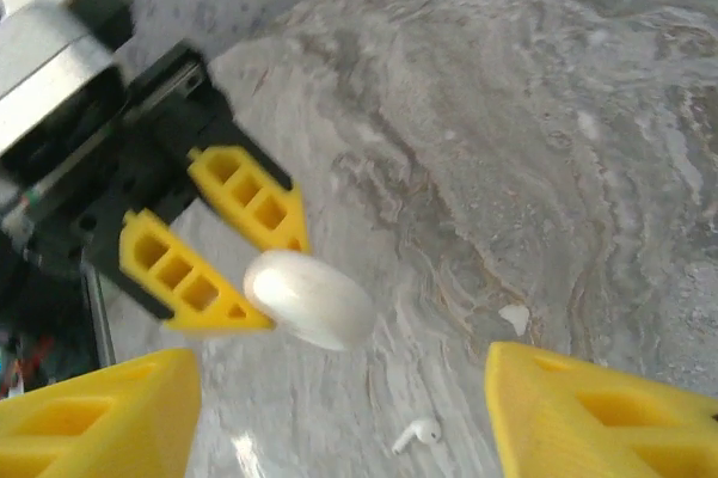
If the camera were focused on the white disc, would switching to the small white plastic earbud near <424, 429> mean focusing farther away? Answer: yes
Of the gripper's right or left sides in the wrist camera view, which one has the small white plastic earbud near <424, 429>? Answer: right
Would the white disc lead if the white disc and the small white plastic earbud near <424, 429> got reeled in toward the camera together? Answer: yes
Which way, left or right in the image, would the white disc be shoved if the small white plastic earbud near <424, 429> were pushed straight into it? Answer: left
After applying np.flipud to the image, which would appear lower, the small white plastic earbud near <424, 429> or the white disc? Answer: the white disc
